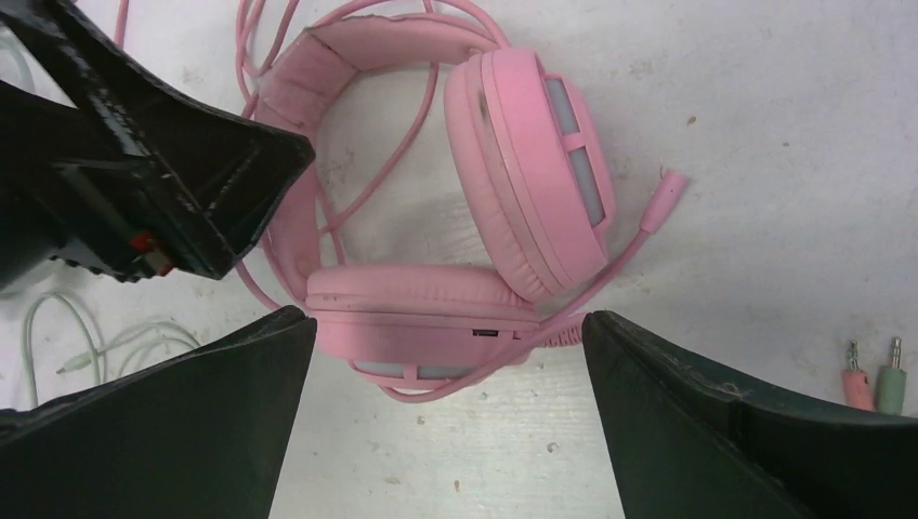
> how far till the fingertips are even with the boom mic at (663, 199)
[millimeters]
approximately 91 millimeters
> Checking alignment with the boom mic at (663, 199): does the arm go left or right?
right
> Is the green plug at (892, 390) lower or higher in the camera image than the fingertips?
lower
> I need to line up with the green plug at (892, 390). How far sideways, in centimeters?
right: 19.3 centimeters
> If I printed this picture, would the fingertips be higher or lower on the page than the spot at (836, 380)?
higher
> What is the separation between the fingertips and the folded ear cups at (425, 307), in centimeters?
approximately 3.5 centimeters
